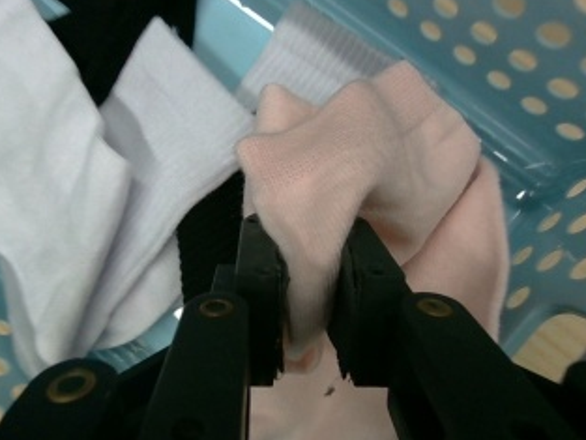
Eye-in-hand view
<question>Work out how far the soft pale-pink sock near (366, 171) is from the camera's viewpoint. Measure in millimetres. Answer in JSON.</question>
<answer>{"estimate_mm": 90}</answer>
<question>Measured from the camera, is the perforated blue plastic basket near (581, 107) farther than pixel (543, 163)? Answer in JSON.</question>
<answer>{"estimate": false}</answer>
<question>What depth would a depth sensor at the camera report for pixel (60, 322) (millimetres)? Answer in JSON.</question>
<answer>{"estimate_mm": 143}</answer>
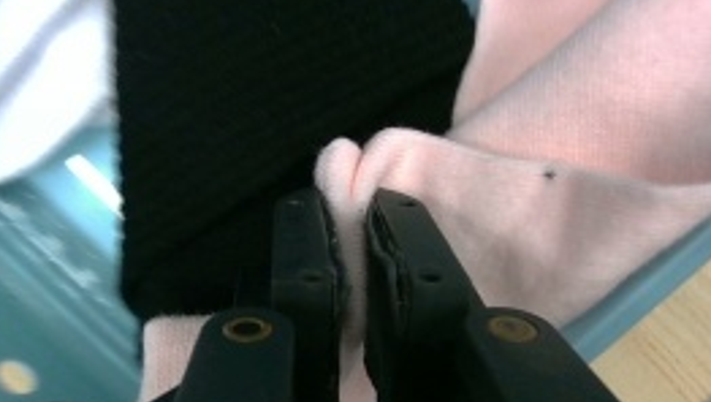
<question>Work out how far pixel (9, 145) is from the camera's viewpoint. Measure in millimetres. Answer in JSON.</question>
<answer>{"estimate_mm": 119}</answer>
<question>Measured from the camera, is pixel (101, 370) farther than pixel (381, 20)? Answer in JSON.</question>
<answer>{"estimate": true}</answer>
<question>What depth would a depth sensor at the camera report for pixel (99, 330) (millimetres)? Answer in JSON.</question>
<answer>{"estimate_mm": 140}</answer>
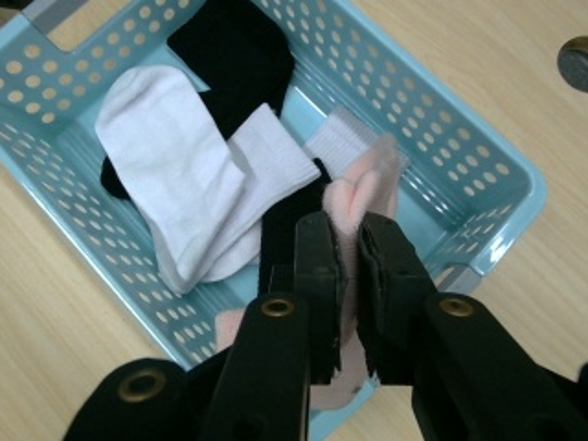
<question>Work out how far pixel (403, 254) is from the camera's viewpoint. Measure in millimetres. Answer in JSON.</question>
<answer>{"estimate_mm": 83}</answer>
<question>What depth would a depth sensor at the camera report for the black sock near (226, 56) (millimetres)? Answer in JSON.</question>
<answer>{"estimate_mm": 311}</answer>
